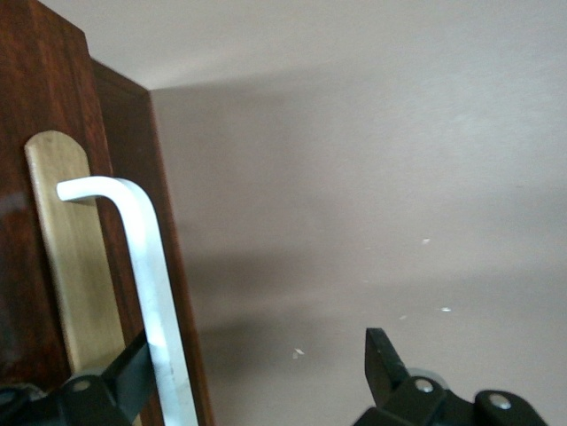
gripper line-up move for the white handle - left 4.7 cm, then up 7.1 cm
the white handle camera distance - 12.7 cm
